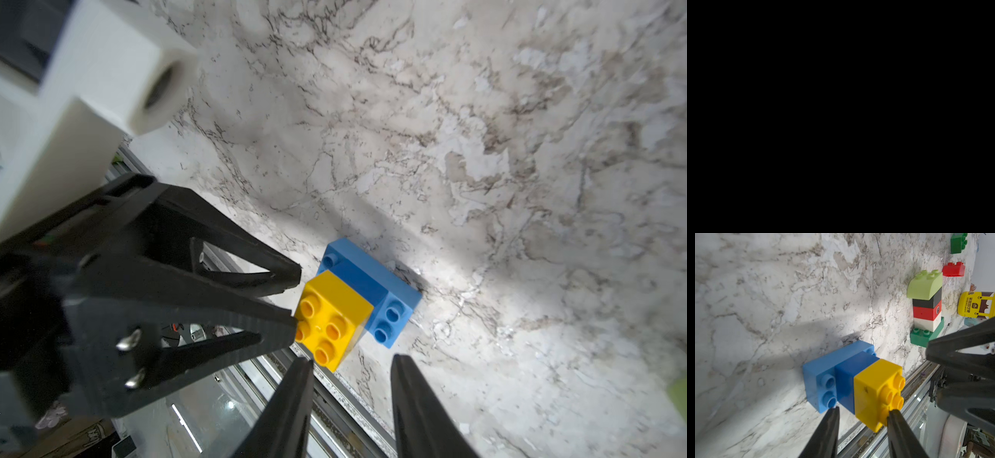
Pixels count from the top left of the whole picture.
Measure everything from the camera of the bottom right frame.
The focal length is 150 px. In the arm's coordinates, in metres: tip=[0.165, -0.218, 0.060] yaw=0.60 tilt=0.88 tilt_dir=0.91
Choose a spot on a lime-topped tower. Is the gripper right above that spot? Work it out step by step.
Lime-topped tower: pixel (926, 307)
Where the gripper would land: (861, 414)
Gap right in the image ≈ 0.172 m
Gap up in the image ≈ 0.047 m
Image right, in the arm's axes = (cos(yaw), sin(yaw)) = (cos(0.60), sin(0.60)) = (0.825, 0.565)
Image up, in the arm's axes = (-sin(yaw), cos(yaw)) = (-0.565, 0.825)
Move = gap right × image right + gap up × image up = 0.172 × (0.825, 0.565) + 0.047 × (-0.565, 0.825) = (0.115, 0.136) m
Goal = tip + move = (0.165, -0.218) + (0.115, 0.136) = (0.280, -0.082) m
Distance to move = √(0.115² + 0.136²) = 0.178 m
Lined up (within 0.02 m)? 0.178 ≥ 0.02, so no
